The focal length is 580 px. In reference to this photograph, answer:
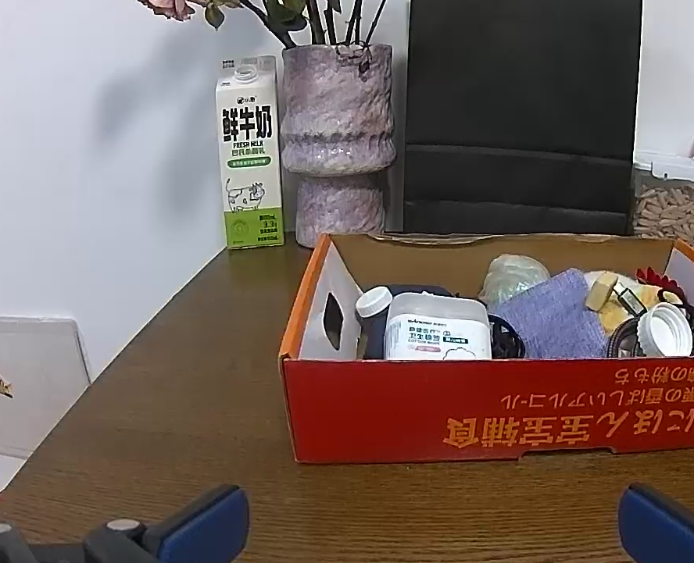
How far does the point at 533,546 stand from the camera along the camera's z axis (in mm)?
259

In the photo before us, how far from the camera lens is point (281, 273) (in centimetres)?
63.7

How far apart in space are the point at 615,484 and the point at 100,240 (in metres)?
0.825

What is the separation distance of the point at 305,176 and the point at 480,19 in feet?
0.879

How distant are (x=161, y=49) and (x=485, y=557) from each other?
76.1cm

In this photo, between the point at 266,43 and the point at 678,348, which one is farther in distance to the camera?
the point at 266,43

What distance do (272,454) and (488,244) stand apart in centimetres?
27.2

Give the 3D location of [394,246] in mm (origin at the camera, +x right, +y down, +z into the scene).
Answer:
(41, -31, 515)

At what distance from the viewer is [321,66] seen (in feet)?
1.985

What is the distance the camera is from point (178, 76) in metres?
0.766

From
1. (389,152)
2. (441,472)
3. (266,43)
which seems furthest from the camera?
(266,43)

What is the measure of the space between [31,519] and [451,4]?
599 mm

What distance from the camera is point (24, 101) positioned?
2.677 feet

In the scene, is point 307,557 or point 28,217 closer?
point 307,557

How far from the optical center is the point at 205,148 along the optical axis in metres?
0.796

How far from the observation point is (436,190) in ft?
2.118

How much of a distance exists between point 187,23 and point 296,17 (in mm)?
227

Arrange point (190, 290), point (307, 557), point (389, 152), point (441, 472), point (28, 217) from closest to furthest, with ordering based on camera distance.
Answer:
point (307, 557) → point (441, 472) → point (190, 290) → point (389, 152) → point (28, 217)

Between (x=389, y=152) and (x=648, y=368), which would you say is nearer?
(x=648, y=368)

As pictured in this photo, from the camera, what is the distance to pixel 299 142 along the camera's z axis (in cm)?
65.0

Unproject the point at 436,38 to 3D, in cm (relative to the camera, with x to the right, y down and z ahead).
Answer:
(8.9, -26.6, 59.1)

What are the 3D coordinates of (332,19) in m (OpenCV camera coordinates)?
(-0.023, -0.281, 0.582)

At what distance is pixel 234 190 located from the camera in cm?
69.9
